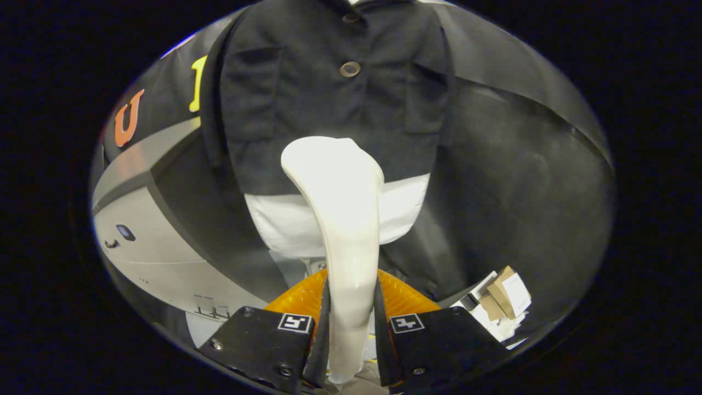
> Check which of the surface at 397,136 and the dark shirt seen at 335,93 is farther from the camera. Format: JSON
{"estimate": "surface at 397,136"}
> how far away is the dark shirt seen at 335,93 from the surface at 339,122
Measure in millimeters. Format: JSON
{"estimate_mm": 47}
> Give me the direct distance from the surface at 383,100 to the surface at 269,80. Measure in millimeters. Format: JSON
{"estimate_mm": 159}
> Which is farther out, the surface at 269,80 or the surface at 369,283? Format: JSON
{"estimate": "surface at 269,80"}
